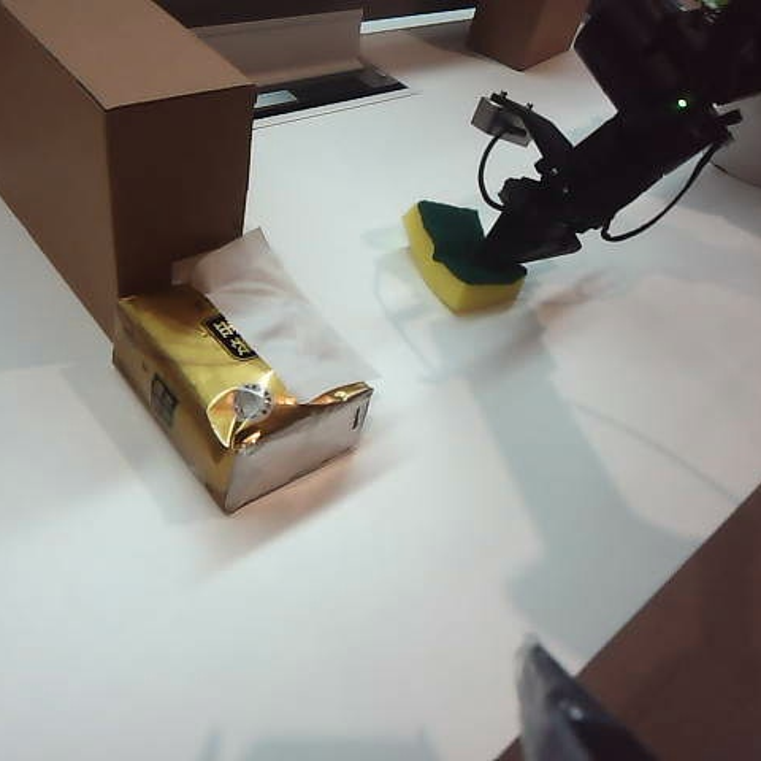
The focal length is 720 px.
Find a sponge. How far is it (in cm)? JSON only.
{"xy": [446, 233], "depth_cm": 60.2}
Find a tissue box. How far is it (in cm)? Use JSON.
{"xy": [244, 435], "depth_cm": 37.6}
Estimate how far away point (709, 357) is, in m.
0.593
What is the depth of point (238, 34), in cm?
78.5
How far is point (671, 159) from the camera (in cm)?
48.7
